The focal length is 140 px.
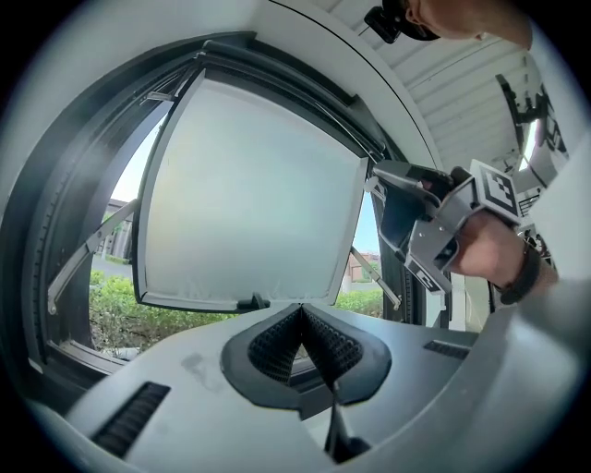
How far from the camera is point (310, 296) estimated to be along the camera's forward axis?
599 millimetres

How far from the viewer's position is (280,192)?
47.9 centimetres

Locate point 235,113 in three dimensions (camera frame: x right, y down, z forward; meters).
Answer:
(-0.212, -0.408, 0.354)

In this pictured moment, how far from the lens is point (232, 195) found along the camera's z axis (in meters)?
0.401

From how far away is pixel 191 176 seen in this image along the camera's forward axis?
331 mm

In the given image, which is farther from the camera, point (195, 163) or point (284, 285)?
point (284, 285)

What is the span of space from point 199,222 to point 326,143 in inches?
22.85

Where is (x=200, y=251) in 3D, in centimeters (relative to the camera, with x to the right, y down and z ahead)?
(-30.0, 5.1, 37.2)

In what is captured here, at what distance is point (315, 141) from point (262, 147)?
0.231 m

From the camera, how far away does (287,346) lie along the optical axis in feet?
0.282

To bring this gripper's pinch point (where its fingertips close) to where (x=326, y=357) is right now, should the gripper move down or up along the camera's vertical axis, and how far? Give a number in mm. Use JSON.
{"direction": "down", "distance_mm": 30}

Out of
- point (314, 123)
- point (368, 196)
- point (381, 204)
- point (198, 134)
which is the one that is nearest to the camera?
point (198, 134)

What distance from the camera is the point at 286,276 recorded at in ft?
1.741

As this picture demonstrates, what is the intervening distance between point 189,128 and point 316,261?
668mm

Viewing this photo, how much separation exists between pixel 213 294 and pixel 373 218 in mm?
704

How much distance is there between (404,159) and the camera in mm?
1323

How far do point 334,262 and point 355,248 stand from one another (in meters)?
0.122

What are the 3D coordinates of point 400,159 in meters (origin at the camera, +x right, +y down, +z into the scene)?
(1.156, -0.871, 1.282)

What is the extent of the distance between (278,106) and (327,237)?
57.1 centimetres

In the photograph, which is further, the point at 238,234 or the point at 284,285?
the point at 284,285

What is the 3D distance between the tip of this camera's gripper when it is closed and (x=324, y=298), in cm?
60.0

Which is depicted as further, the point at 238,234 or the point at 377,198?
the point at 377,198

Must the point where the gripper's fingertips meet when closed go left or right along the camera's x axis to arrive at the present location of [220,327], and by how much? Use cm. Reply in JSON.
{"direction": "left", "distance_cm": 5.5}

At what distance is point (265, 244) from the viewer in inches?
18.75

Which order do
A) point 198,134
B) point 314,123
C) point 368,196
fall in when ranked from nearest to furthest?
point 198,134, point 314,123, point 368,196

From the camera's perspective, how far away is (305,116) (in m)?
0.453

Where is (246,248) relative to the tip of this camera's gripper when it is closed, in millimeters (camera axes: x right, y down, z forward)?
(-185, -11, 334)
